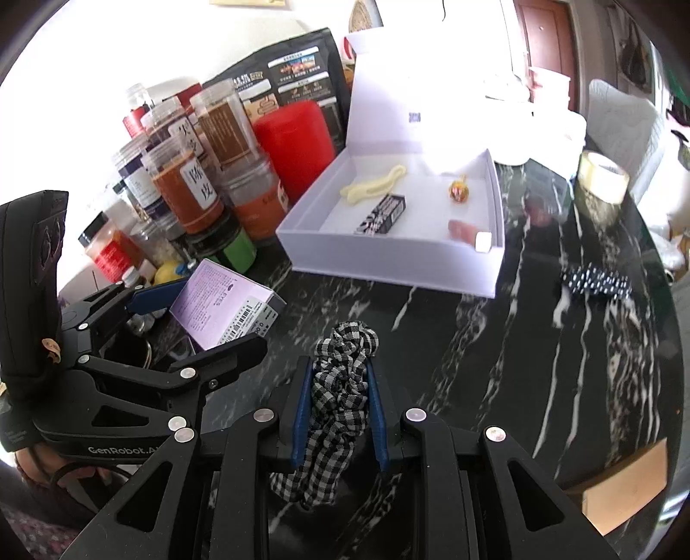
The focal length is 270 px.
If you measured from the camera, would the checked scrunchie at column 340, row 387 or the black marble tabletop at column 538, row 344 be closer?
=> Comparing the checked scrunchie at column 340, row 387 with the black marble tabletop at column 538, row 344, the nearer to the camera is the checked scrunchie.
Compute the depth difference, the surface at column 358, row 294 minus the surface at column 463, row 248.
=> Compared with the surface at column 463, row 248, the surface at column 358, row 294 is farther from the lens by 7.0 centimetres.
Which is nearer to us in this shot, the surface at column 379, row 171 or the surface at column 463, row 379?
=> Looking at the surface at column 379, row 171 and the surface at column 463, row 379, the camera sits closer to the surface at column 463, row 379.
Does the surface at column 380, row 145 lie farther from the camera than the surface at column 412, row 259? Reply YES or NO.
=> YES
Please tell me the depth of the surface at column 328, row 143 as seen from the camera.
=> In this image, the depth of the surface at column 328, row 143 is roughly 33.3 centimetres.
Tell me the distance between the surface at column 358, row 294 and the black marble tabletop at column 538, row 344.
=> The Euclidean distance from the surface at column 358, row 294 to the black marble tabletop at column 538, row 344 measures 17.9 centimetres.
